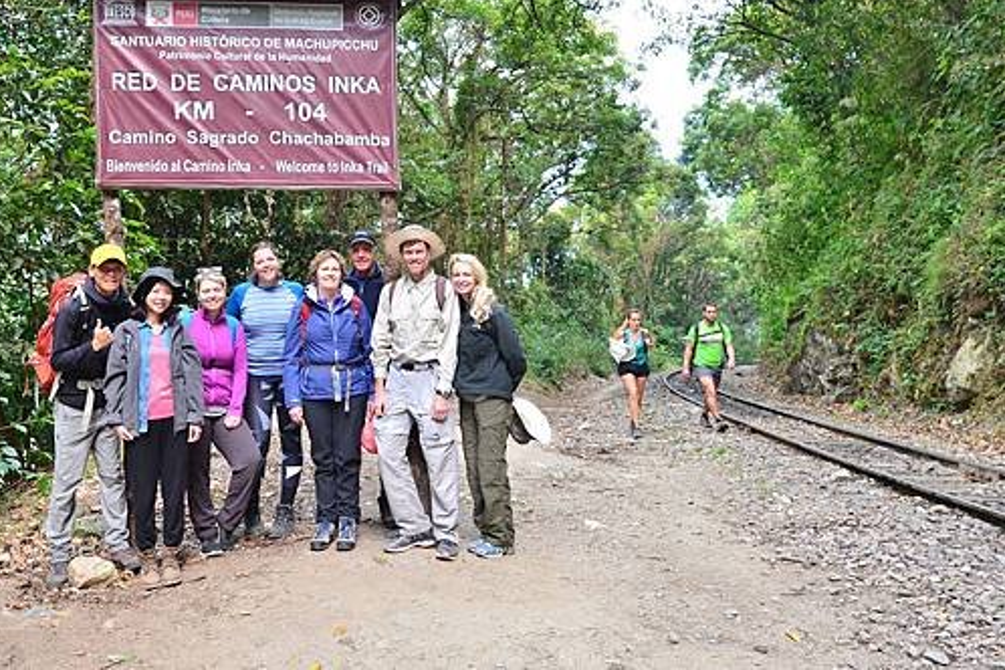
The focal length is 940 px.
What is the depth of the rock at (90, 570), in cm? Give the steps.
Opposite edges: (68, 574), (117, 570)
Physical size ≈ 27.6 cm
Apparent size = √((117 - 68)² + (574 - 570)²) = 49 px
Depth = focal length · physical size / apparent size = 940 · 27.6 / 49 = 529.5 cm
